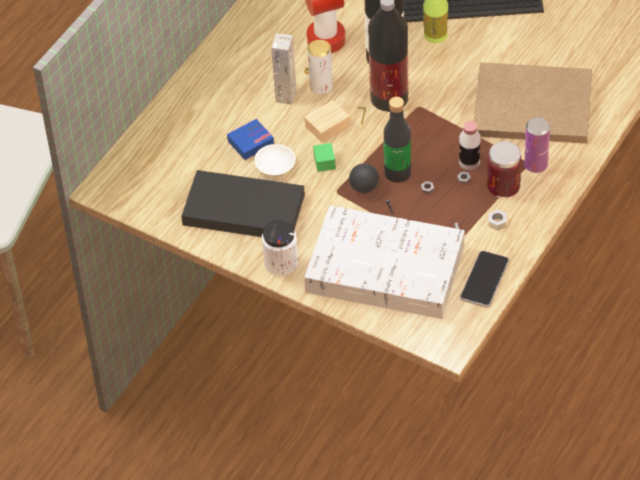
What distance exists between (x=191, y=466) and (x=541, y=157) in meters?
1.228

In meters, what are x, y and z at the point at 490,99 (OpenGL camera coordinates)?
(0.386, 0.318, -5.222)

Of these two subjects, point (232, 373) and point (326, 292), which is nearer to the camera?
point (326, 292)

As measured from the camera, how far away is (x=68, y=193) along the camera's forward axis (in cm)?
510.9

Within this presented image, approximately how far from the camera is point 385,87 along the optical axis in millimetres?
5182

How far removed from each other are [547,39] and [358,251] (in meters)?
0.801

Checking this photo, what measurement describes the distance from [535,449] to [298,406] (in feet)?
1.961

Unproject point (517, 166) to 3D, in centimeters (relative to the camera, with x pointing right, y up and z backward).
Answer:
(42.8, 15.9, -499.9)

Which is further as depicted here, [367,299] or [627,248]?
[627,248]

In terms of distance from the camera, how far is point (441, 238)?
16.191 ft

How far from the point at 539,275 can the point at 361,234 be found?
1131mm

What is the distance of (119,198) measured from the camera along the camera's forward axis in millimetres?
5111

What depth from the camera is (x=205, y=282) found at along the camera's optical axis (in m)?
5.978

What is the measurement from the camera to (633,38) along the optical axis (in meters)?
5.360

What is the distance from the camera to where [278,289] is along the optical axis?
4933 mm

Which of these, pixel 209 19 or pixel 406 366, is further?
pixel 406 366

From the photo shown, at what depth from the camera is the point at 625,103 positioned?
523.3 centimetres
